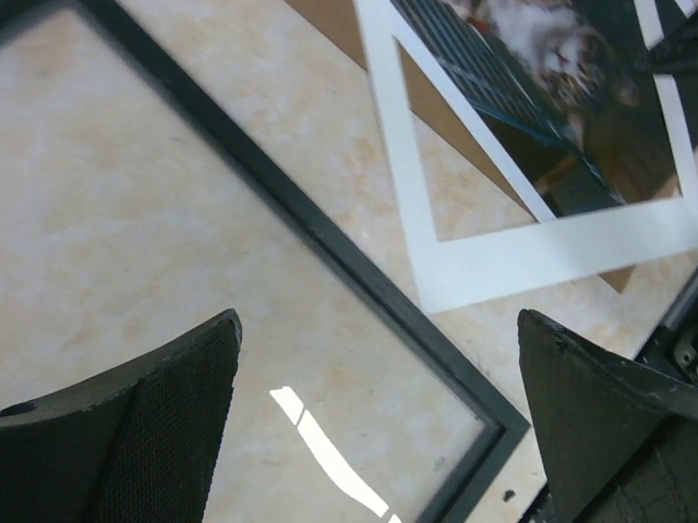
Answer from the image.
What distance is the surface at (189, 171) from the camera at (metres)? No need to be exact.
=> 0.31m
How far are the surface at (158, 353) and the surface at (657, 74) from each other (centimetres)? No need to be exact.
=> 36cm
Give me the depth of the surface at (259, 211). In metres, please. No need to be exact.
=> 0.32m
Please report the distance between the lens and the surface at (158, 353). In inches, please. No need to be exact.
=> 4in
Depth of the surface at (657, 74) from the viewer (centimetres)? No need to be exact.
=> 31cm
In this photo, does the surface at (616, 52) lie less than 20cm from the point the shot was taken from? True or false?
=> false
